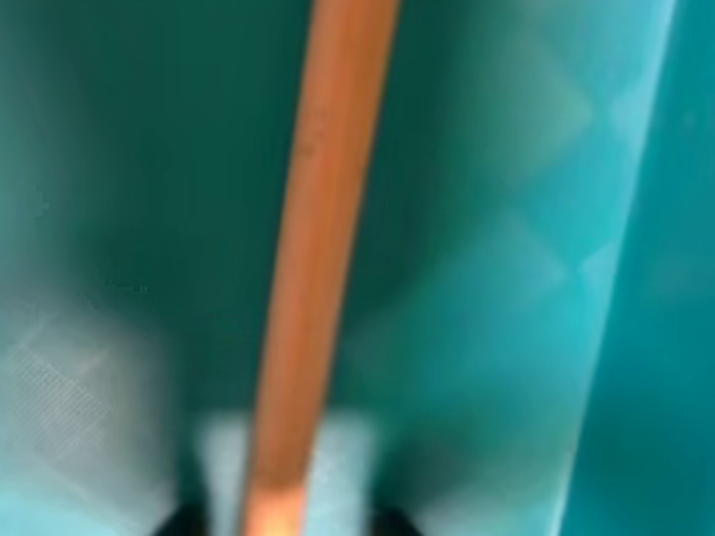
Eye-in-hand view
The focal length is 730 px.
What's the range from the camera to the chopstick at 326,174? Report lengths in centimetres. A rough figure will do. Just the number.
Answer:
7
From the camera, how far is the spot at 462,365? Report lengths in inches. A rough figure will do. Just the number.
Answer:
3
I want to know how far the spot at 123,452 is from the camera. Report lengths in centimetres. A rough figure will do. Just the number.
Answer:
8
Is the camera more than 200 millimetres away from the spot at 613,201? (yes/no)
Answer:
No.
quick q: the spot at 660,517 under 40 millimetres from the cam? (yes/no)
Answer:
No.
